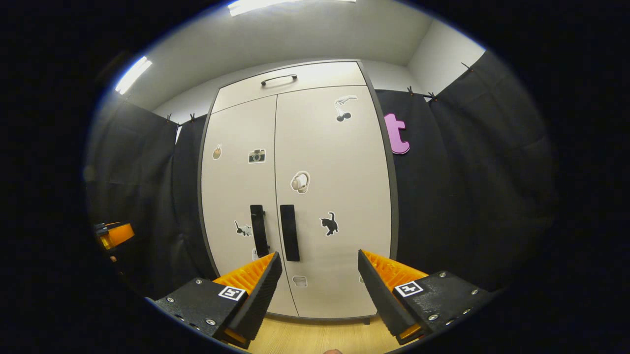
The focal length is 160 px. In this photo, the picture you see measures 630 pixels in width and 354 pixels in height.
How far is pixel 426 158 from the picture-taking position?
71.6cm

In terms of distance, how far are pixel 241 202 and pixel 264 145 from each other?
169mm

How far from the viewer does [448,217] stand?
0.662 metres

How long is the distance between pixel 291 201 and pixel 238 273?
25.7 centimetres

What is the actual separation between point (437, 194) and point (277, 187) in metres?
0.841

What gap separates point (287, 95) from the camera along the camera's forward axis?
0.380 meters

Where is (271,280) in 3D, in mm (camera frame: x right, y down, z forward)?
(-37, 94, 104)

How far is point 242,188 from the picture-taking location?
14.17 inches

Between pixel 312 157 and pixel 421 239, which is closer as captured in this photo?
pixel 312 157

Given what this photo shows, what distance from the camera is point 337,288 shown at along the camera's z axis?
1.012 feet

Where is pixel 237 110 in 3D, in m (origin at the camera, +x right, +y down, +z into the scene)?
(-0.237, -0.240, 0.390)

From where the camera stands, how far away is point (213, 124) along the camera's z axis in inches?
15.17

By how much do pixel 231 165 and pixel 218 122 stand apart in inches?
6.83

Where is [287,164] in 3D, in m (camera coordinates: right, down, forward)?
(-0.066, -0.041, 0.355)

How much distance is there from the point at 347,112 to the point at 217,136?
1.212ft

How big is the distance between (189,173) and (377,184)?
3.160ft

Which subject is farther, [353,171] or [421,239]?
[421,239]

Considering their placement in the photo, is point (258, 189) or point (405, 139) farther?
point (405, 139)

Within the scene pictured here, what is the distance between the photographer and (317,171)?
34.4 cm

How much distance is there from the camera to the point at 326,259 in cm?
32.1

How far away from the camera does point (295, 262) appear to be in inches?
12.99
